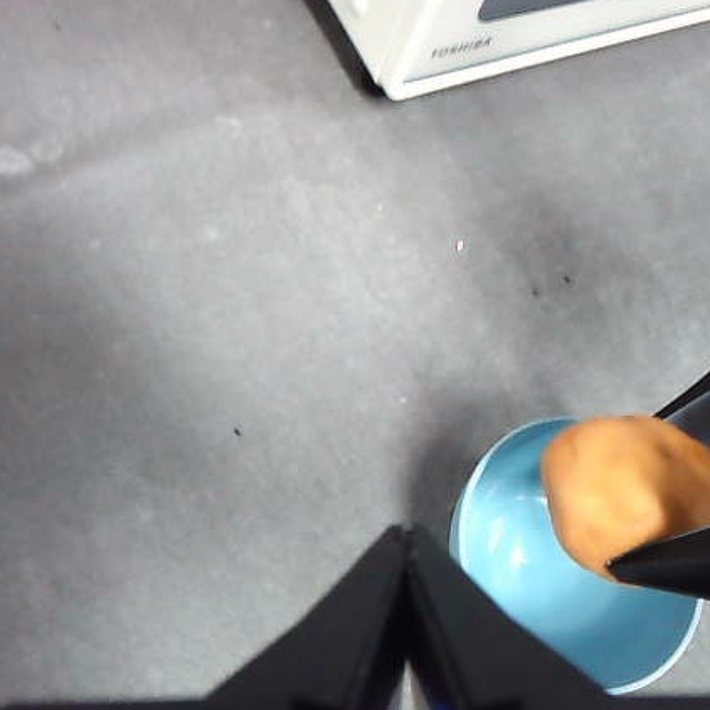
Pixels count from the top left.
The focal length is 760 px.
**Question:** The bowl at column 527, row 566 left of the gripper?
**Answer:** nope

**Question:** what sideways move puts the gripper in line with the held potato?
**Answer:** It's 8.0 cm right.

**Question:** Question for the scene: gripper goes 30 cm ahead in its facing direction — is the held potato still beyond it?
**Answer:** nope

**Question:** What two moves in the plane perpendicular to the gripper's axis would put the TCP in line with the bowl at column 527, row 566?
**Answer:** Move the gripper 6.0 cm right and 14.2 cm down.

